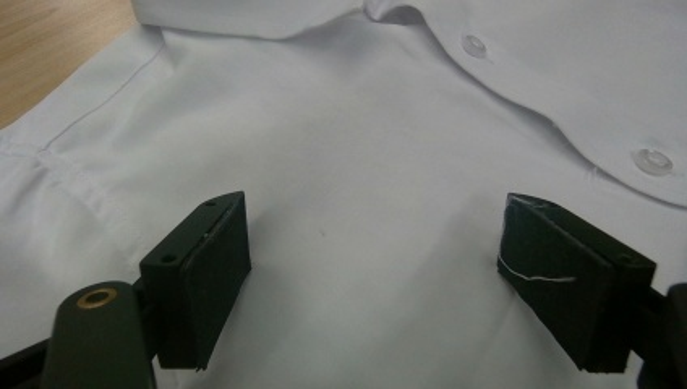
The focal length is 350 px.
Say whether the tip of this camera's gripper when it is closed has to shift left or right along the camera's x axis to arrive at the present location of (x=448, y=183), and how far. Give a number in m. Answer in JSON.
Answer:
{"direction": "right", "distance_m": 0.024}

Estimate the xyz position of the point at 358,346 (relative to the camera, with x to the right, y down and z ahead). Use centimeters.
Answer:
(0.4, 3.9, 9.1)

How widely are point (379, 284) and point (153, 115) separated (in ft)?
0.339

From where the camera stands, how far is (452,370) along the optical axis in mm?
89

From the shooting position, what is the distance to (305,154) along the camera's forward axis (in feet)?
0.382

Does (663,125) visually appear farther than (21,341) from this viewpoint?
Yes

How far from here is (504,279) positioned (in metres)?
0.097

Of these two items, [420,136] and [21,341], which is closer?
[21,341]

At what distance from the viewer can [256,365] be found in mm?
90

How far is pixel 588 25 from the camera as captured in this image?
14.9 centimetres

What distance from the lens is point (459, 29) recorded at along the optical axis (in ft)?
0.454

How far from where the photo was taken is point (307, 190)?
11.2 cm

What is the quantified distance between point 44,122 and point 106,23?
59 mm

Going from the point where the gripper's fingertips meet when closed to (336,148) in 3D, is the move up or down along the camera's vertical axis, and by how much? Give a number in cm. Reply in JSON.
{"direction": "up", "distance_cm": 2.3}

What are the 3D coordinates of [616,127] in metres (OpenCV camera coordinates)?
(0.095, -0.024, 0.122)

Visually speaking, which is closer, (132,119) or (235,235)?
(235,235)

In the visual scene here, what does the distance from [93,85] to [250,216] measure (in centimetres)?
9.2

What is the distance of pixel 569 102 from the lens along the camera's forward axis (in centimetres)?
12.5

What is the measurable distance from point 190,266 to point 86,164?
88mm

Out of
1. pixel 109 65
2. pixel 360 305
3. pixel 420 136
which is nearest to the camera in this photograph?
pixel 360 305

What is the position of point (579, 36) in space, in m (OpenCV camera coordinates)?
(0.098, -0.066, 0.146)

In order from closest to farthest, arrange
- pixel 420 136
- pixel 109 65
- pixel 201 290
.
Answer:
pixel 201 290
pixel 420 136
pixel 109 65

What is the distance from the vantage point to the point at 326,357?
0.296 ft

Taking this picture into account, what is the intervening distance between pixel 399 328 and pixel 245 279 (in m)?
0.044

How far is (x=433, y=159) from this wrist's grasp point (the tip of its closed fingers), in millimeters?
28

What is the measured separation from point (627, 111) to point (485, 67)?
0.175 ft

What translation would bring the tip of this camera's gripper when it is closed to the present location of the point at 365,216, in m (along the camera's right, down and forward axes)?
(-0.003, -0.001, -0.006)
